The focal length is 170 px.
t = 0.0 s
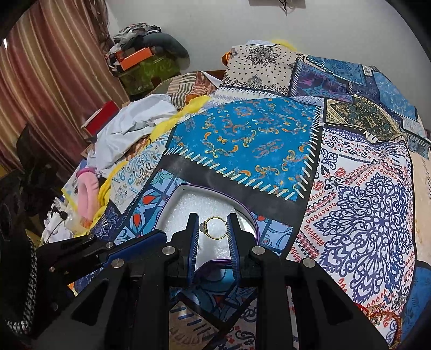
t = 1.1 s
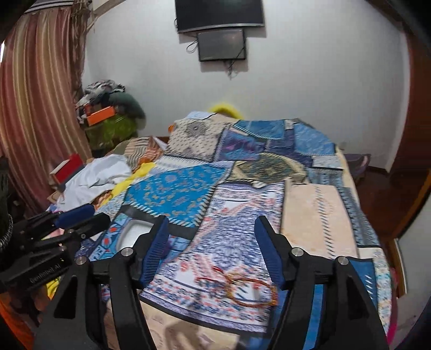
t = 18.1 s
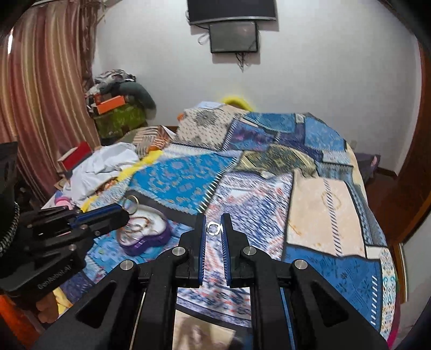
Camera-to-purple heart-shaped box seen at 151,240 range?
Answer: ~25.4 cm.
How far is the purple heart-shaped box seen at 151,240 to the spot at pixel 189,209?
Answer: ~10.7 cm.
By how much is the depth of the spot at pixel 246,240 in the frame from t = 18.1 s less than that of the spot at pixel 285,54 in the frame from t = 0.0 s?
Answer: 30.7 cm.
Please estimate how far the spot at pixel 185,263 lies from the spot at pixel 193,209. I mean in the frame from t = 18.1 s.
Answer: ~26.4 cm.
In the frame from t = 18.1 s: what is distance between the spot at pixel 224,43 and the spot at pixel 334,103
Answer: ~107.2 cm.
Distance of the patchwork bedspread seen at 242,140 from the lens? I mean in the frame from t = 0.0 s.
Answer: ~23.5 cm.
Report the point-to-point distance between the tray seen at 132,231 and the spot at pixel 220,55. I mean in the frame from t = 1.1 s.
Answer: ~138.5 cm.
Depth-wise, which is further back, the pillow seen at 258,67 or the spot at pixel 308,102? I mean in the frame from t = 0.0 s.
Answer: The pillow seen at 258,67.
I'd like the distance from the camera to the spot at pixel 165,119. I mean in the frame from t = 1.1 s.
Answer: ~165.4 cm.
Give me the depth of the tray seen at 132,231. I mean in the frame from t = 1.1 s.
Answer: ~29.8 cm.
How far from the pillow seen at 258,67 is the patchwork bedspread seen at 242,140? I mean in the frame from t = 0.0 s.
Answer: ~34.7 cm.
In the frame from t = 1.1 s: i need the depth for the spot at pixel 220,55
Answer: ~108.9 cm.
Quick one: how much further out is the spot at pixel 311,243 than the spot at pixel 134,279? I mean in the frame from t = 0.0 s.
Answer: ~5.8 cm.
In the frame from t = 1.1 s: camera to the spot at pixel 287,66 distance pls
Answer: ~105.2 cm.
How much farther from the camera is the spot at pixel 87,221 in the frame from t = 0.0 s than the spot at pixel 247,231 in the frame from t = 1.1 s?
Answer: 19.8 cm.
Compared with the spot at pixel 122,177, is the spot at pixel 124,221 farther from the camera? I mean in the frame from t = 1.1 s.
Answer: No.
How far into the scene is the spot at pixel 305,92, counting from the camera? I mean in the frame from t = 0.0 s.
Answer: ~38.7 cm.
